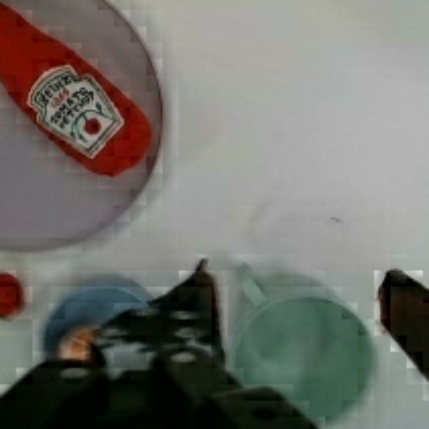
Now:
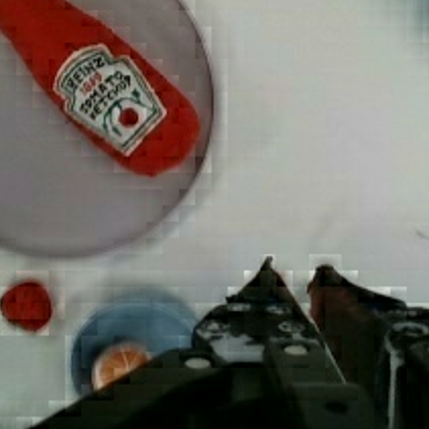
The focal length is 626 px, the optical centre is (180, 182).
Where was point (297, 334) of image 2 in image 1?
on the gripper
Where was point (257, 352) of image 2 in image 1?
on the gripper
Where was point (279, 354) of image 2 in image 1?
on the gripper
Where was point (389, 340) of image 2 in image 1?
on the gripper
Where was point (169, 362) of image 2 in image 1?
on the gripper
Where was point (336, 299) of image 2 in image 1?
on the gripper
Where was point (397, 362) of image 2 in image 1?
on the gripper
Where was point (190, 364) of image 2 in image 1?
on the gripper
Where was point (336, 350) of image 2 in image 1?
on the gripper
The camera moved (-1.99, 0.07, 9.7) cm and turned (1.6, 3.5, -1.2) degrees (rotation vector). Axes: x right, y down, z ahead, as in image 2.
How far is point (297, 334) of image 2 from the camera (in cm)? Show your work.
Match in image 1: it moves with the camera, so can't triangulate
Depth ≈ 12.1 cm
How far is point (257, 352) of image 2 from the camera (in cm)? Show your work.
Match in image 1: it moves with the camera, so can't triangulate
Depth ≈ 11.3 cm
